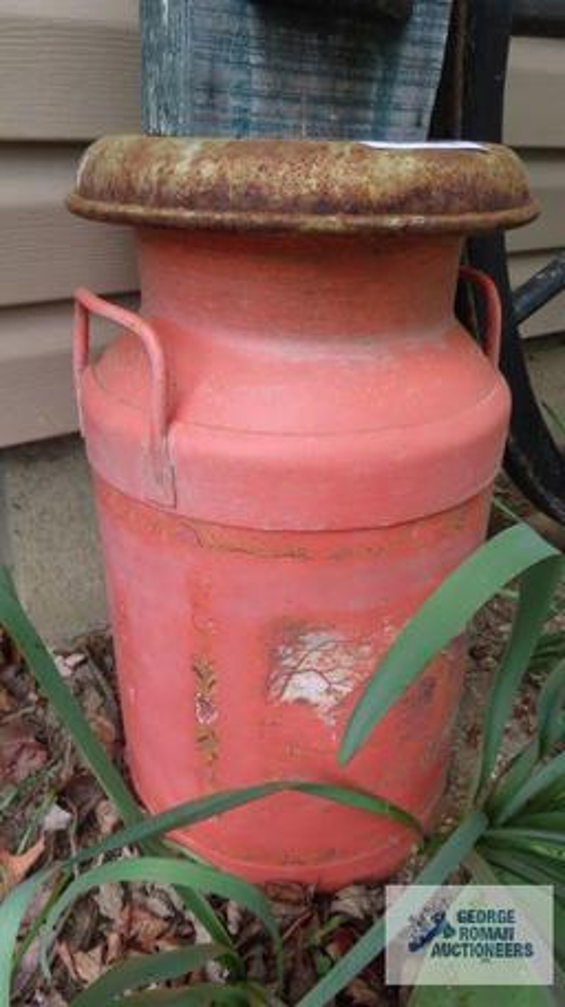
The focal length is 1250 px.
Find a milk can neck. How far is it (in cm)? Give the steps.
Pixel: (299, 283)
Edge pixels: (142, 281), (453, 288)
Span in the image = sqrt((453 - 142)^2 + (288 - 281)^2) = 311 px
Physical span: about 22.9 cm
Distance = focal length * physical span / span in the image = 1250 * 22.9 / 311 = 92.0 cm
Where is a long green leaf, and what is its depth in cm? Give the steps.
Pixel: (237, 802)
Edge pixels: (69, 864), (404, 811)
Span in the image = sqrt((404 - 69)^2 + (864 - 811)^2) = 339 px
Physical span: about 23.5 cm
Distance = focal length * physical span / span in the image = 1250 * 23.5 / 339 = 86.7 cm
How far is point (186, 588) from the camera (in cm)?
97.5
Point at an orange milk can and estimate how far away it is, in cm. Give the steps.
Pixel: (290, 469)
Edge pixels: (276, 873), (303, 144)
Span in the image = sqrt((303 - 276)^2 + (873 - 144)^2) = 729 px
Physical span: about 54.7 cm
Distance = focal length * physical span / span in the image = 1250 * 54.7 / 729 = 93.8 cm
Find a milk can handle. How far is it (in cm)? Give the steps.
Pixel: (155, 380)
Edge pixels: (84, 288), (173, 502)
Span in the image = sqrt((173 - 84)^2 + (502 - 288)^2) = 232 px
Physical span: about 17.3 cm
Distance = focal length * physical span / span in the image = 1250 * 17.3 / 232 = 93.2 cm
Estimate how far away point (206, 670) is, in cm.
100.4
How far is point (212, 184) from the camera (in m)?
0.85
